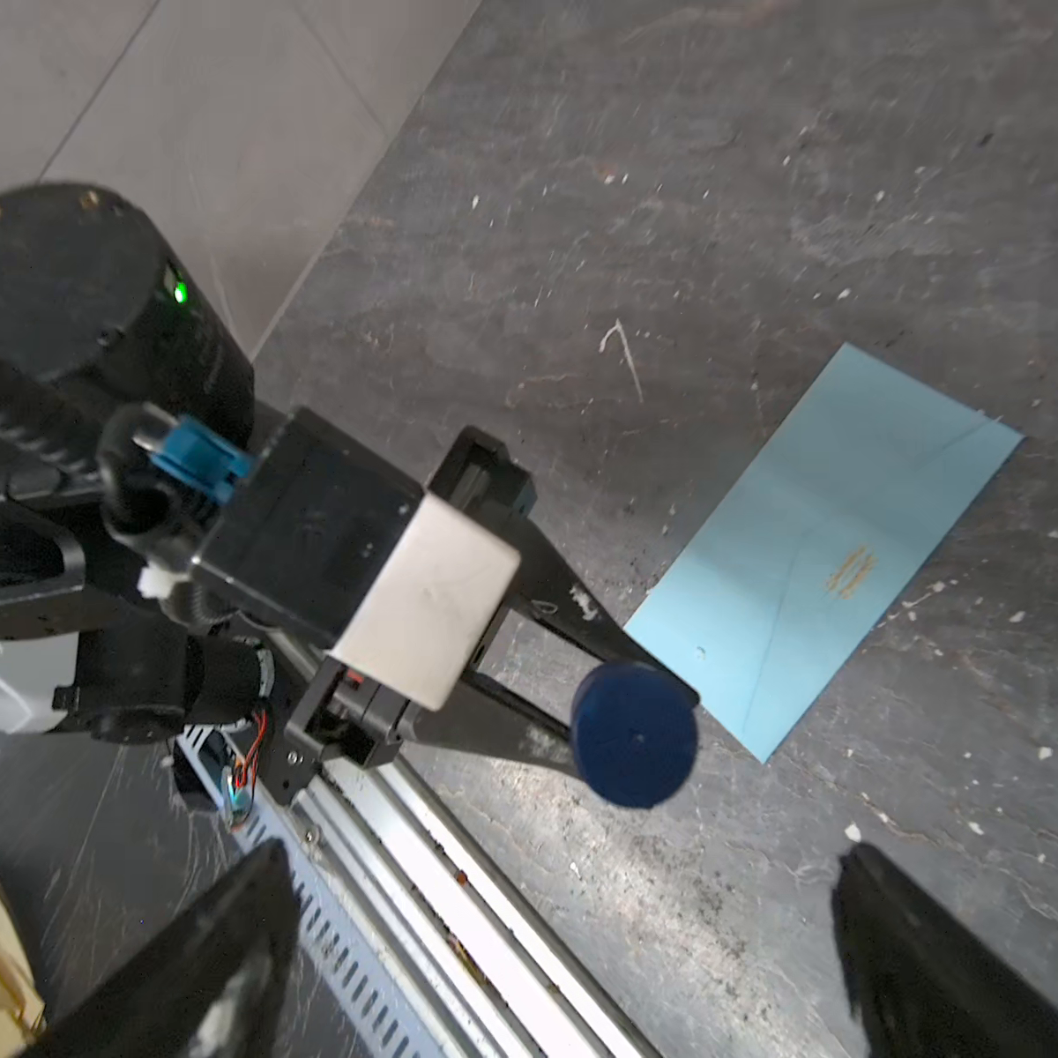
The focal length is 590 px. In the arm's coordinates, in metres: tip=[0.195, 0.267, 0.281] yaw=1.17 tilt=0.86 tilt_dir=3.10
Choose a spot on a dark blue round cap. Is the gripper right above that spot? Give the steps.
Dark blue round cap: at (636, 725)
Going straight down, the gripper lands at: (741, 776)
Error right in the picture ~ 0.006 m (measured in the arm's xy plane; from this camera angle, the point appears left of the landing spot)
Error up in the picture ~ 0.021 m
Picture right, in the arm's axes = (cos(yaw), sin(yaw)) = (cos(1.17), sin(1.17)) = (0.390, 0.921)
Picture up, in the arm's axes = (-sin(yaw), cos(yaw)) = (-0.921, 0.390)
Move = error right * picture right + error up * picture up = 0.006 * (0.390, 0.921) + 0.021 * (-0.921, 0.390) = (-0.017, 0.014) m
Target = tip + move = (0.195, 0.267) + (-0.017, 0.014) = (0.178, 0.281) m
Distance to move = sqrt((-0.017)**2 + 0.014**2) = 0.022 m
Lined up (within 0.02 m)? 0.022 >= 0.02, so no
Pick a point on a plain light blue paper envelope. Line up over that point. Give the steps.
Plain light blue paper envelope: at (877, 460)
Going straight down, the gripper lands at: (741, 776)
Error right in the picture ~ 0.093 m
Error up in the picture ~ 0.164 m
Picture right, in the arm's axes = (cos(yaw), sin(yaw)) = (cos(1.17), sin(1.17)) = (0.390, 0.921)
Picture up, in the arm's axes = (-sin(yaw), cos(yaw)) = (-0.921, 0.390)
Move = error right * picture right + error up * picture up = 0.093 * (0.390, 0.921) + 0.164 * (-0.921, 0.390) = (-0.115, 0.150) m
Target = tip + move = (0.195, 0.267) + (-0.115, 0.150) = (0.080, 0.417) m
Distance to move = sqrt((-0.115)**2 + 0.150**2) = 0.189 m
Lined up to begin with (within 0.02 m)? 0.189 >= 0.02, so no
